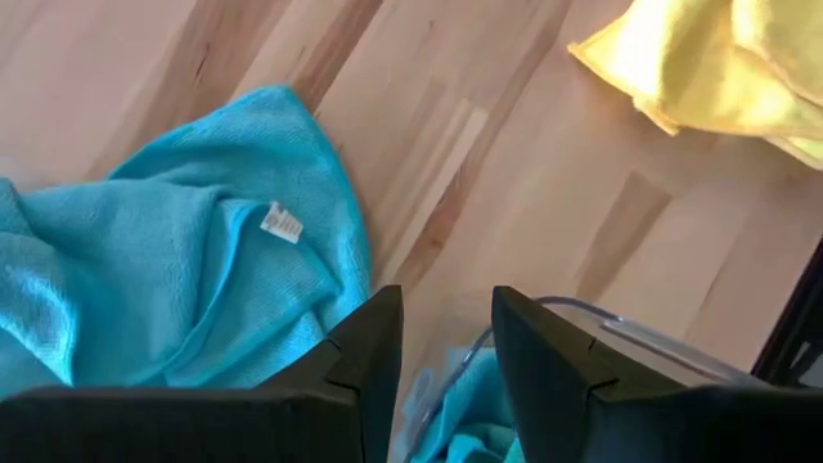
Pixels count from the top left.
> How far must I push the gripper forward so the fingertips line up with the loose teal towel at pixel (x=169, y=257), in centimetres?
9.8
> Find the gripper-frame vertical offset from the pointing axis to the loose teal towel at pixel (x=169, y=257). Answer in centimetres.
2.8 down
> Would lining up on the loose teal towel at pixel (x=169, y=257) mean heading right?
nope
